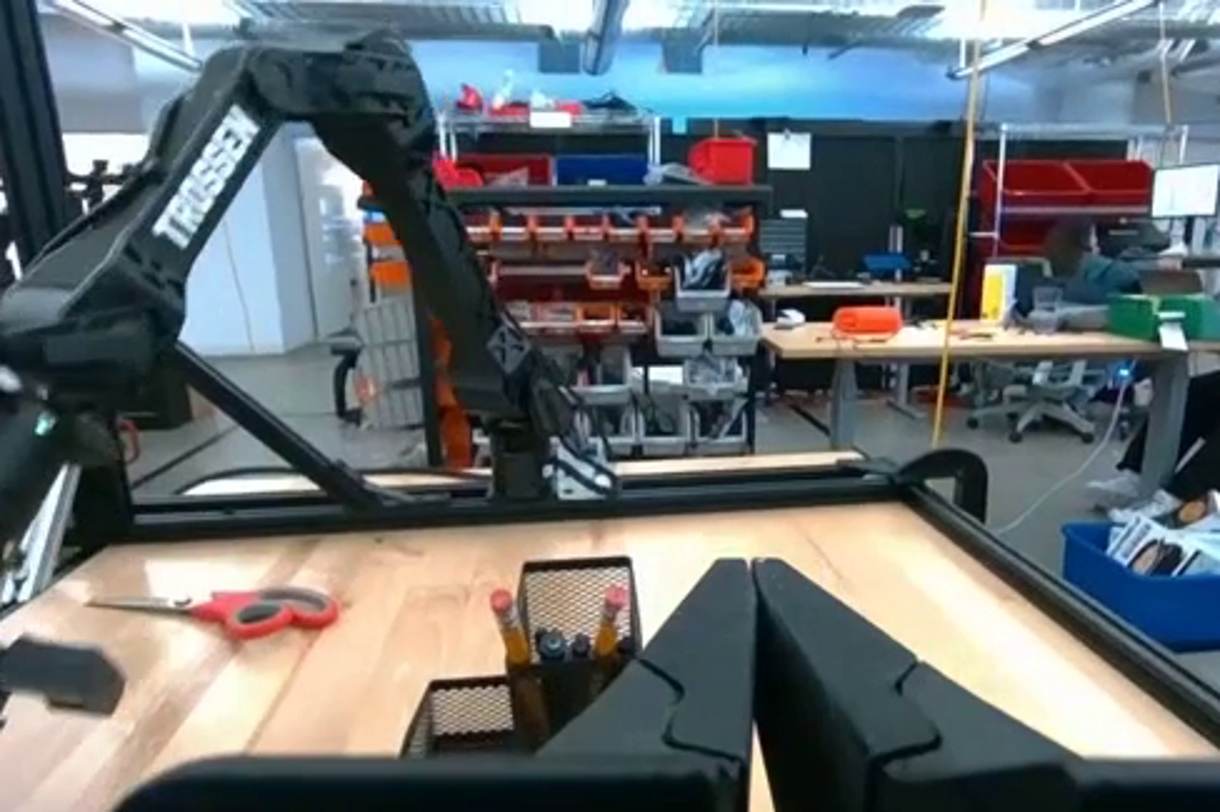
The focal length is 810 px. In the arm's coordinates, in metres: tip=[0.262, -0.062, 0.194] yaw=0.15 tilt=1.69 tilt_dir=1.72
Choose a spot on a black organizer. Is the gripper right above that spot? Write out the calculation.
Black organizer: pixel (518, 680)
Where the gripper would land: below the picture
Gap right in the picture ≈ -0.066 m
Gap up in the picture ≈ 0.175 m
Picture right, in the arm's axes = (cos(yaw), sin(yaw)) = (cos(0.15), sin(0.15)) = (0.989, 0.149)
Picture up, in the arm's axes = (-sin(yaw), cos(yaw)) = (-0.149, 0.989)
Move = gap right · picture right + gap up · picture up = -0.066 · (0.989, 0.149) + 0.175 · (-0.149, 0.989) = (-0.091, 0.163) m
Target = tip + move = (0.262, -0.062) + (-0.091, 0.163) = (0.171, 0.101) m
Length of the move = √((-0.091)² + 0.163²) = 0.187 m
Lined up (within 0.02 m)? 0.187 ≥ 0.02, so no
